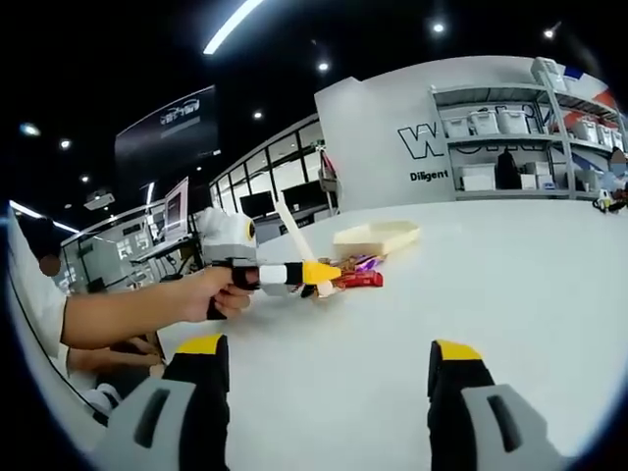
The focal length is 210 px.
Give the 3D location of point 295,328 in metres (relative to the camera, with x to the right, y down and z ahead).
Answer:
(-0.035, 0.096, 0.231)

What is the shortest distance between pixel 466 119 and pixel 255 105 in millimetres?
3166

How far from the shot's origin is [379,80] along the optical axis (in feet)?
6.890

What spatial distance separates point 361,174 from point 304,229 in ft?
6.804

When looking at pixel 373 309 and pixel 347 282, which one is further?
pixel 347 282

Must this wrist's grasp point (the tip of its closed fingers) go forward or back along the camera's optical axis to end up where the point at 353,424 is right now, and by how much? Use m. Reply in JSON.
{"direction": "back", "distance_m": 0.028}

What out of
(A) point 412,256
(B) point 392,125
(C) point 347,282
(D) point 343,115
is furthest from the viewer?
(D) point 343,115

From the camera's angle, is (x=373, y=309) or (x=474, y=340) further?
(x=373, y=309)

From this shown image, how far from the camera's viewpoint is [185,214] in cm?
68.2

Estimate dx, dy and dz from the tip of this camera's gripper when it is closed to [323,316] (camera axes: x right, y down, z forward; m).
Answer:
(-0.014, 0.030, 0.117)

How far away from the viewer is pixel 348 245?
41.8cm

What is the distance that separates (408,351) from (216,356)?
15.2 centimetres

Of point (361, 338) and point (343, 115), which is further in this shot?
point (343, 115)

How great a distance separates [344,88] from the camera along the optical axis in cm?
235.7

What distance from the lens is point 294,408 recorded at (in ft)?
0.395

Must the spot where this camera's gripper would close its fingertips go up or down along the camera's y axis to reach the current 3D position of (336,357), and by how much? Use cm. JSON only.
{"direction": "down", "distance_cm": 4.6}

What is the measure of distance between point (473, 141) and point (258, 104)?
3259 mm

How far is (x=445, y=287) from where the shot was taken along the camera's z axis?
23.3 cm

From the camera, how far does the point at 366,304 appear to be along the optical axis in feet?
0.820

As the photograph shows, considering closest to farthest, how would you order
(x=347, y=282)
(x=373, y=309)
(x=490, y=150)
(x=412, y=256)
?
(x=373, y=309), (x=347, y=282), (x=412, y=256), (x=490, y=150)

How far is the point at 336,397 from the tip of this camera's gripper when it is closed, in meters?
0.058

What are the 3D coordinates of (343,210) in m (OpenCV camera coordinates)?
(0.276, -0.555, 3.061)

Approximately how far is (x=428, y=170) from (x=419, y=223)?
7.144 feet

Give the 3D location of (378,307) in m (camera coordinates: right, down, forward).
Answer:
(0.064, 0.073, 0.237)

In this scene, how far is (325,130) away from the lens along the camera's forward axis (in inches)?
108.18

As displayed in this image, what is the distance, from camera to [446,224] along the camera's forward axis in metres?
0.530

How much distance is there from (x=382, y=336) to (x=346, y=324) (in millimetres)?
47
